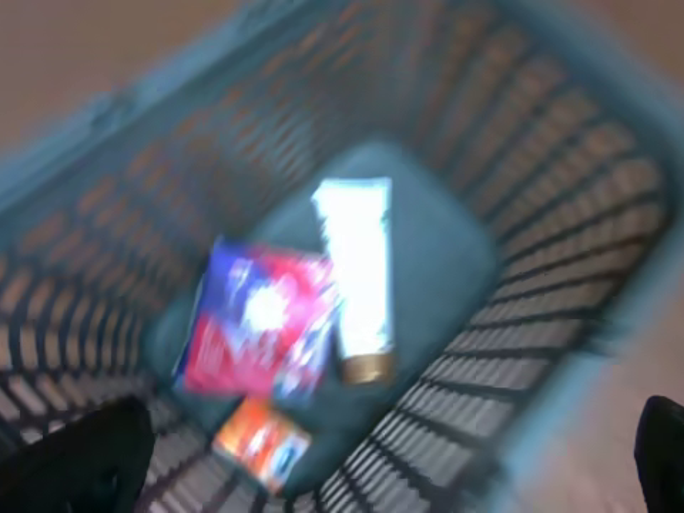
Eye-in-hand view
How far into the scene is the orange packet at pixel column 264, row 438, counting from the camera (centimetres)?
42.4cm, roughly.
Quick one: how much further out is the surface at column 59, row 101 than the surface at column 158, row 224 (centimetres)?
About 16.8cm further away.
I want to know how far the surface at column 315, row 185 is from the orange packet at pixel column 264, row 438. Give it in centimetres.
About 25.6cm.
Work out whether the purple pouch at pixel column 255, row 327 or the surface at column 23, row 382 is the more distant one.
I'd go with the purple pouch at pixel column 255, row 327.
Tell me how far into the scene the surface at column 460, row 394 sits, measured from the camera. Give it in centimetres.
I'd estimate 34.0cm.
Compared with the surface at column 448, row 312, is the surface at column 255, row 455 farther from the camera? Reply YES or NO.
NO.
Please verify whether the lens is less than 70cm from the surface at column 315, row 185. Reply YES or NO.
YES.
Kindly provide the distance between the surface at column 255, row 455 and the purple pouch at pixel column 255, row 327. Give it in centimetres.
Straight line: 11.4cm.
